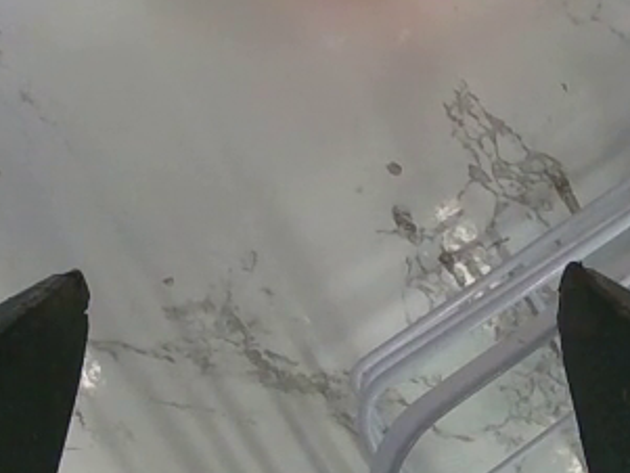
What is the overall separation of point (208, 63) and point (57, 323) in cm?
13.6

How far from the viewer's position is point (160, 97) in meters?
0.249

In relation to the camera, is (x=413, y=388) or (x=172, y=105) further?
(x=413, y=388)

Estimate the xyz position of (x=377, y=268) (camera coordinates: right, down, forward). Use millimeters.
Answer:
(20, 10, 267)

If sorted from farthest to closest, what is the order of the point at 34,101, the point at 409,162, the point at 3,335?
1. the point at 409,162
2. the point at 34,101
3. the point at 3,335

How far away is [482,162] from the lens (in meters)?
0.271

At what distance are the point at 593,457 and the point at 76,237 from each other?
0.551 feet

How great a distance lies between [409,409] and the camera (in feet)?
0.886

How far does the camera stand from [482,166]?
0.890 feet

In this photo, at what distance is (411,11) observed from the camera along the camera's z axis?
263 mm

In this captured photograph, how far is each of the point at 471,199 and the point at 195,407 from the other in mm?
111

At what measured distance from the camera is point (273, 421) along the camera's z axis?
0.263 meters

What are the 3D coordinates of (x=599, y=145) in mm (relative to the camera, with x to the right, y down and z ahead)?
(98, -31, 279)

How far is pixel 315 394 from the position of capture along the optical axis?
0.265 m

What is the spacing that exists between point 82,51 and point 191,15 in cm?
3.4

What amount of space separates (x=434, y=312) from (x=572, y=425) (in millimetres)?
65

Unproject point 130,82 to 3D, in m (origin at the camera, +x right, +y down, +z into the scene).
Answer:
(-0.056, -0.047, 0.247)

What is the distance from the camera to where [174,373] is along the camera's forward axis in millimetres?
256

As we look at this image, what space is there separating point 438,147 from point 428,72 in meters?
0.025

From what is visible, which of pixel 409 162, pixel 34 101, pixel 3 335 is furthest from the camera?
pixel 409 162

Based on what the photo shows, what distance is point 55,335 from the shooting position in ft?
0.436

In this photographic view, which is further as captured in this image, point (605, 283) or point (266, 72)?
point (266, 72)

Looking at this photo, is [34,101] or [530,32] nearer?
[34,101]
